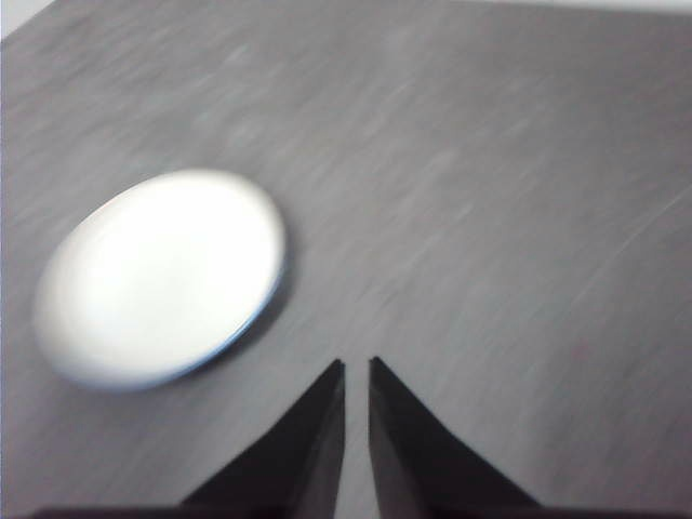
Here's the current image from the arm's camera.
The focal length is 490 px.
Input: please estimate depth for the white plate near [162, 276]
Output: approximately 45.5 cm
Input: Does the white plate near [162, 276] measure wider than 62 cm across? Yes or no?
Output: no
